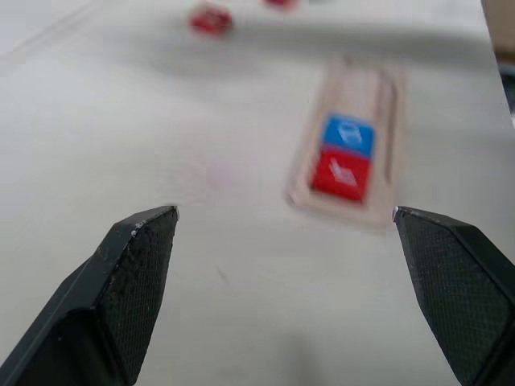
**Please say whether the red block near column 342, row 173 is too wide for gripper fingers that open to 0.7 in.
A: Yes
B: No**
A

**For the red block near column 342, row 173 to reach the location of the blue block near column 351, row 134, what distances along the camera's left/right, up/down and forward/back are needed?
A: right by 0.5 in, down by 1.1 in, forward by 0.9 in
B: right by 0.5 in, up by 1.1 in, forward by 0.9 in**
B

